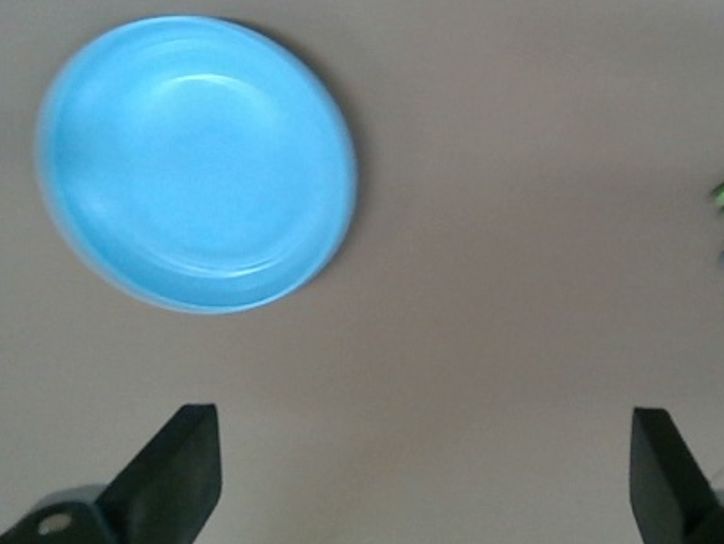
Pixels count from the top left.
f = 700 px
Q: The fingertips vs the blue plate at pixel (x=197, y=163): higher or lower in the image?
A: lower
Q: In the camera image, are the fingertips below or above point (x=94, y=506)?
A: above
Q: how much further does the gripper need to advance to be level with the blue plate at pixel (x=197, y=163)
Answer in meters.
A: 0.307 m
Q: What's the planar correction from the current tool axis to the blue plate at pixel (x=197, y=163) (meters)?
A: left: 0.172 m / up: 0.048 m
